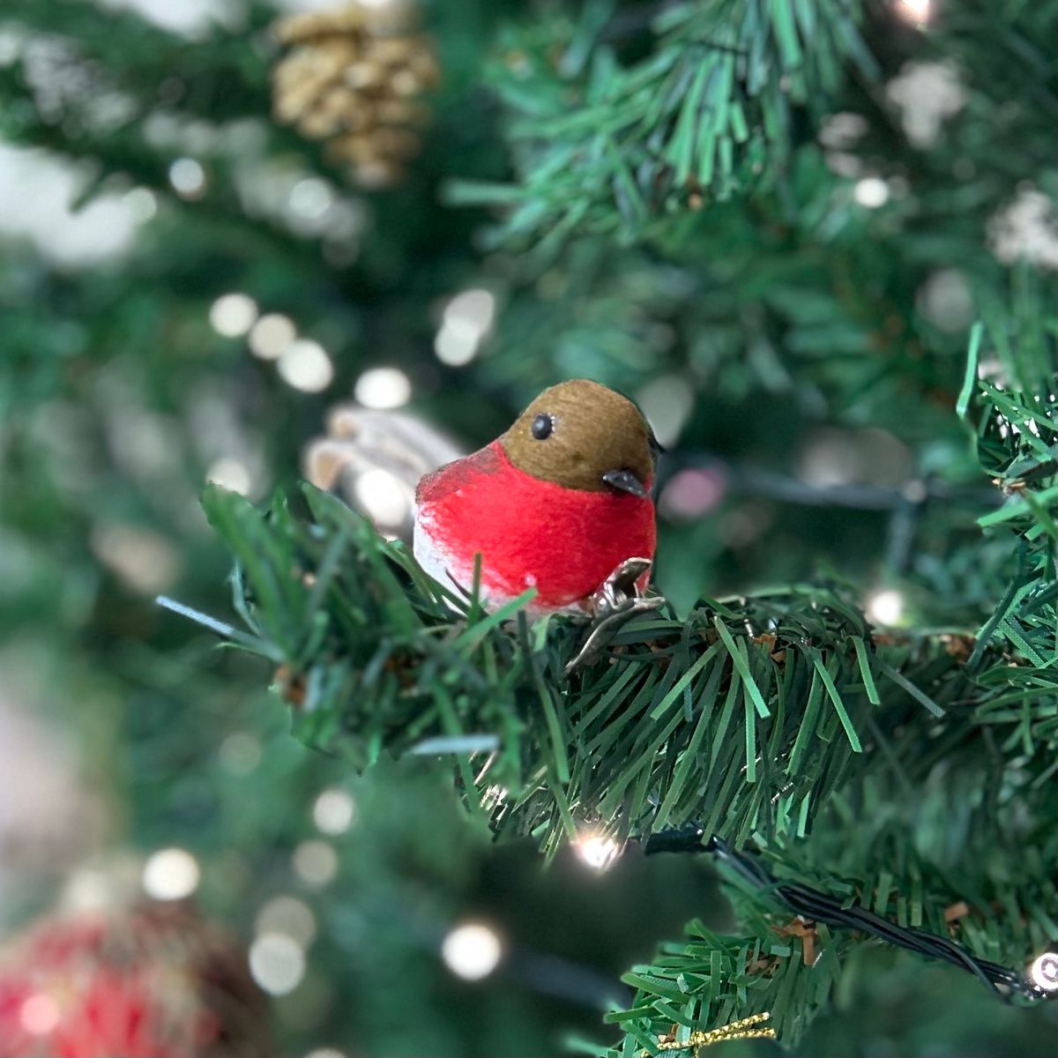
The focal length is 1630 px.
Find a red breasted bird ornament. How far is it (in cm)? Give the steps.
Location: (545, 502)
Opposite edges: (430, 576), (651, 434)
Size in pixels = sqrt((651 - 430)^2 + (576 - 434)^2) = 263 px
Real size: about 4.6 cm
Depth = focal length * real size / size in pixels = 1630 * 4.6 / 263 = 28.5 cm
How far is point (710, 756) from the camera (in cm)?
26.5
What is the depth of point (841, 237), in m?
0.405
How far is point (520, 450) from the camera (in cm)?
29.1
